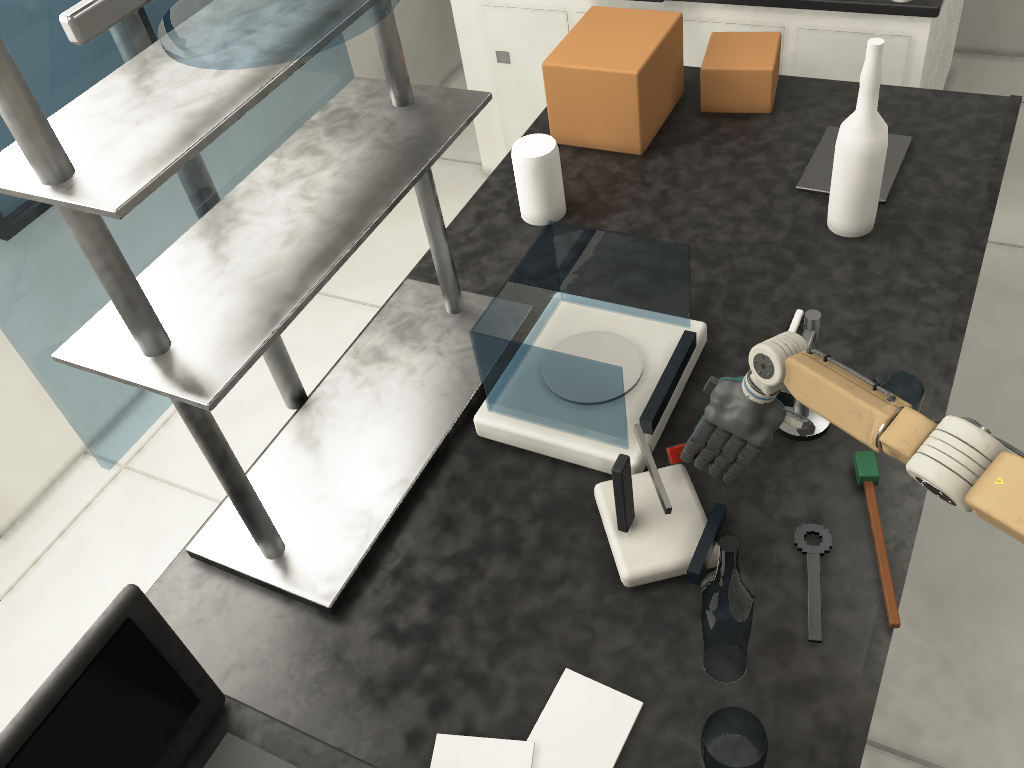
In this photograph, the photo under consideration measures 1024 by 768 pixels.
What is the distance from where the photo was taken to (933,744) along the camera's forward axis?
2182mm

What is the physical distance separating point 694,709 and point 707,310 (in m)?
0.94

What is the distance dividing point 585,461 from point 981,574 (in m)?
1.34

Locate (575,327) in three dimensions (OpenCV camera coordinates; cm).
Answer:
(13.9, -12.3, 202.2)

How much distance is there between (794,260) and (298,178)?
45.74 inches

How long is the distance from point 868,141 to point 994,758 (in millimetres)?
1441

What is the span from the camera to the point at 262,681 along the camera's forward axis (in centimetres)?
160.0

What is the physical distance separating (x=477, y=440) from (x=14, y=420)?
188.9 centimetres

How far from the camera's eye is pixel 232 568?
1743mm

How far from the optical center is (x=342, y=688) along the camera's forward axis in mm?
1569

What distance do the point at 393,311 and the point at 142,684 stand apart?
1.07 m

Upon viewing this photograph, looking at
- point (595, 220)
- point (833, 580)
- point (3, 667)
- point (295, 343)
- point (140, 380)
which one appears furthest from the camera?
point (295, 343)

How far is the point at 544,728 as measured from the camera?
57.69 inches

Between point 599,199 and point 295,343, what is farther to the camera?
point 295,343

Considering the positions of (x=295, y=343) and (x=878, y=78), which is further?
(x=295, y=343)

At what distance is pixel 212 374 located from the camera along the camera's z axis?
1316mm

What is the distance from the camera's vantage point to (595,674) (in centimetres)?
152.0

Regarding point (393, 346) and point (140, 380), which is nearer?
point (140, 380)

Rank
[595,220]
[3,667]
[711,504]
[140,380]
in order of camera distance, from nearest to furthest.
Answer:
1. [140,380]
2. [711,504]
3. [595,220]
4. [3,667]

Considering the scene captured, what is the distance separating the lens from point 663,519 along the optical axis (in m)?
1.66

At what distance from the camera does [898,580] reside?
155.8 cm

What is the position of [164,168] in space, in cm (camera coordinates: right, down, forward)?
(-42.8, -26.5, 114.0)

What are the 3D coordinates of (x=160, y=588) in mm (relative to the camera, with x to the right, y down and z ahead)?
(-672, 391, 1770)
